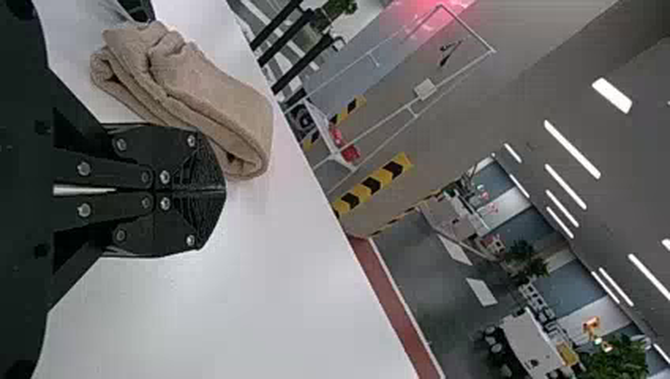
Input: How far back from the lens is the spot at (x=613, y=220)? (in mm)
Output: 6144 millimeters.
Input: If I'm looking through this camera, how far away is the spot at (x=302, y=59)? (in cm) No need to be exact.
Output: 232 centimeters.
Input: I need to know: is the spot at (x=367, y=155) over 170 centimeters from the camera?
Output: Yes.
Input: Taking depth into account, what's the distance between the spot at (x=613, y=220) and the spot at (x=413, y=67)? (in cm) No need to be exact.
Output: 596 centimeters.
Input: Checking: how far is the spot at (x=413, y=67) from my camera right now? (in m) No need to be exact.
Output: 2.43 meters.
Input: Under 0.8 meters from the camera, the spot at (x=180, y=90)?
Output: Yes.
